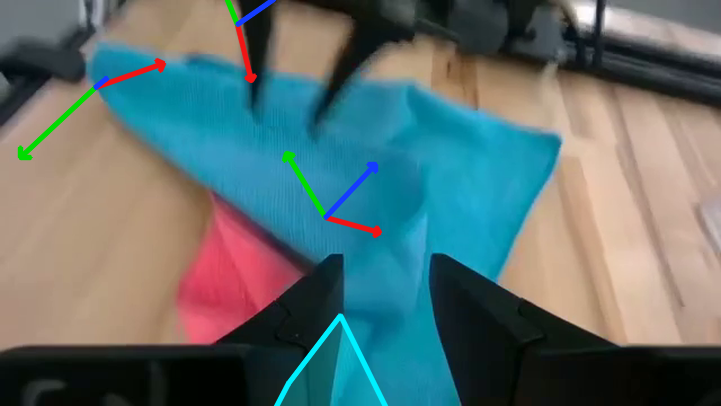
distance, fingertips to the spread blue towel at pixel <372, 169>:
5.7 inches.
